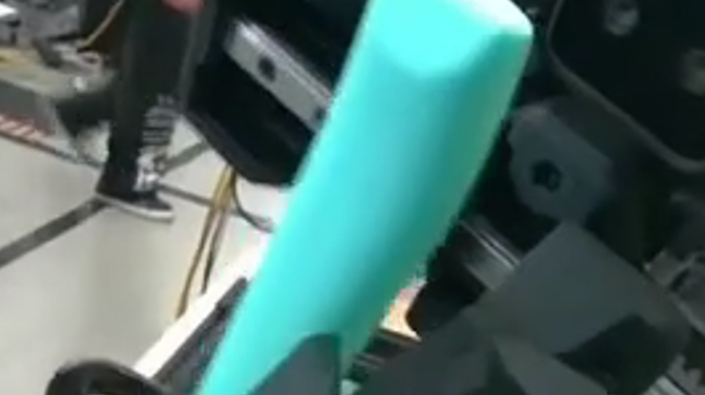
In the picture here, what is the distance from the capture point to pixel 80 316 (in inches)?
85.74

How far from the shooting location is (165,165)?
10.772 feet

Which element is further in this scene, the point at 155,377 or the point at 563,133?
the point at 155,377

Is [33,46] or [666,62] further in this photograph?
[33,46]

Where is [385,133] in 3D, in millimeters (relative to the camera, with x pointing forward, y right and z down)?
(90, 3, -7)

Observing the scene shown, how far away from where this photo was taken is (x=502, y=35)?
0.085 meters

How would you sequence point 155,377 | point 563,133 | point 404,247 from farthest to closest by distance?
point 155,377 > point 563,133 > point 404,247

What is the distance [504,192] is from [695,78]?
0.044 meters

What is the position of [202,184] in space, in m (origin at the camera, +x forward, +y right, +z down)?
(3.178, -0.556, -0.047)

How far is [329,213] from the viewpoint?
9.7 cm

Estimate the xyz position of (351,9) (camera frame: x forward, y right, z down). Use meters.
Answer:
(0.186, 0.000, -0.040)

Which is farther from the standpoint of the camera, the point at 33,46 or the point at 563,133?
the point at 33,46

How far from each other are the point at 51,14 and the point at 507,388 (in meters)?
4.537

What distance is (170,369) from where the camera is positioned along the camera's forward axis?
61.3 centimetres

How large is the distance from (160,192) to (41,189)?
40.3 cm

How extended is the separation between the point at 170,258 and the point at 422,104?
2557mm

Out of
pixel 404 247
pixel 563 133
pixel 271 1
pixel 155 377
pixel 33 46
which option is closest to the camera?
pixel 404 247

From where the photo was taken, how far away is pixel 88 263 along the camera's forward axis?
2.435 m

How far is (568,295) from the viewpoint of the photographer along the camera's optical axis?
0.148 m

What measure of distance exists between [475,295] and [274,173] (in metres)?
0.062

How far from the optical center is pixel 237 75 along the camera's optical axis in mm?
211

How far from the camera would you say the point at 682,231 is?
6.72 inches

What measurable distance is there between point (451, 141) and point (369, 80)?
11 millimetres
